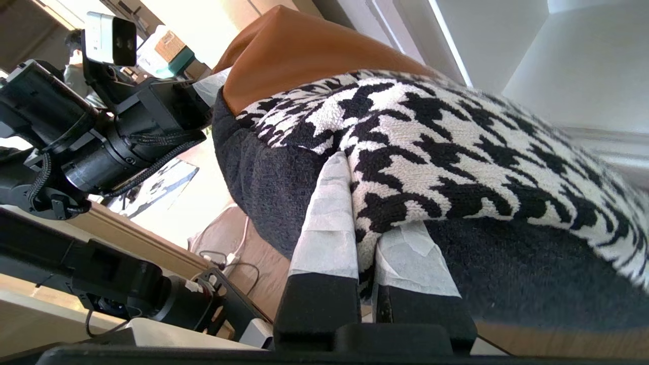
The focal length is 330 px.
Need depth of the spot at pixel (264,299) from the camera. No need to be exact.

Roughly 1325 mm

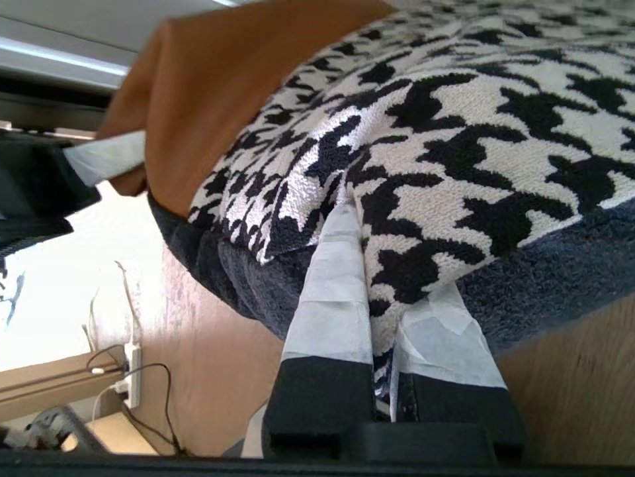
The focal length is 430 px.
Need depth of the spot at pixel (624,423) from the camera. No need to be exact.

Roughly 435 mm

